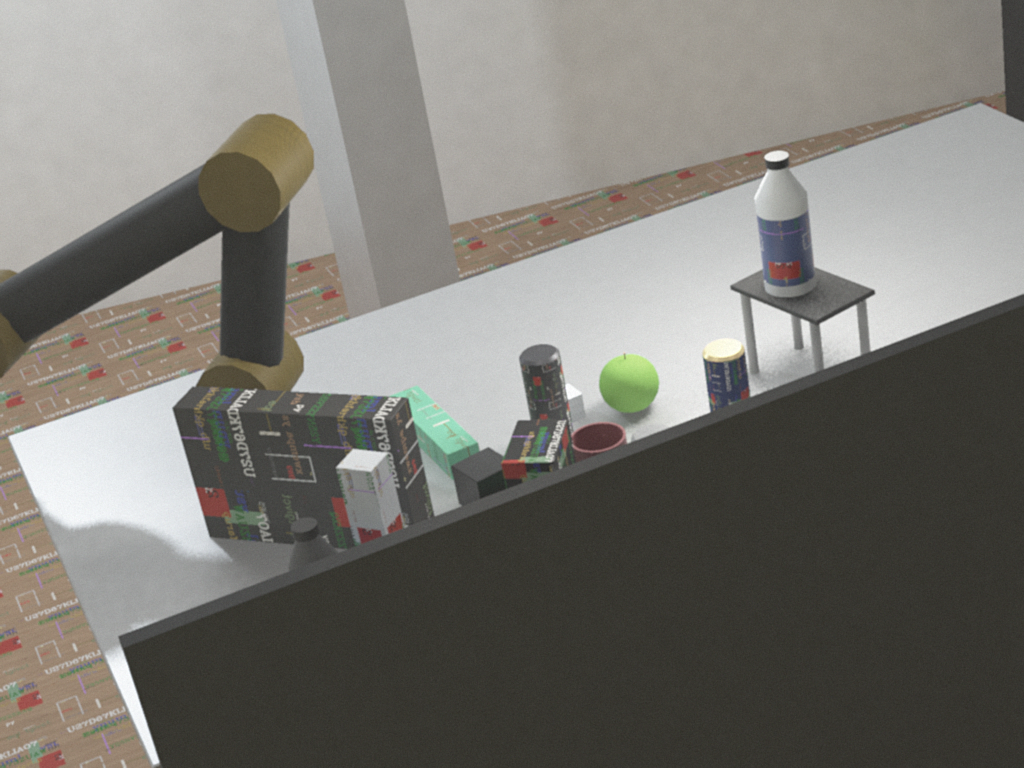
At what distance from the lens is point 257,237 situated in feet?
8.041

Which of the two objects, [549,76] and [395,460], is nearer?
[395,460]

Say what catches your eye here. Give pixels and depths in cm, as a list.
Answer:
- box (292, 458): 236.3 cm
- can (544, 383): 247.9 cm

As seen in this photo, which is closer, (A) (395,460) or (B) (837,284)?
(A) (395,460)

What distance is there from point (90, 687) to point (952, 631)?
1.964 meters

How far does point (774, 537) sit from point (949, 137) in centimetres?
146.8

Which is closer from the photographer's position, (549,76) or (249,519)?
(249,519)

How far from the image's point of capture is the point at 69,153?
478.1 cm

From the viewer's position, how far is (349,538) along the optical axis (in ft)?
7.866

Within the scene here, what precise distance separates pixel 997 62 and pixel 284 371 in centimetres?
317.1

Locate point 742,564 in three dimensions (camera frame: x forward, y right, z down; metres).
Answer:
(1.900, 0.225, 0.176)

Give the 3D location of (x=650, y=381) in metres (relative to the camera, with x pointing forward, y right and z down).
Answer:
(2.548, 0.181, -0.003)

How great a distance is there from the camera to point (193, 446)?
241.3cm

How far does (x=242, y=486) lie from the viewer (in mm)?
2418

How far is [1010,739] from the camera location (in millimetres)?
2158

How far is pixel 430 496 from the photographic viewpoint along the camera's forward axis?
2.484 metres

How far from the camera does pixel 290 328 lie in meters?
4.703

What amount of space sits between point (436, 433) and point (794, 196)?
55.2 cm
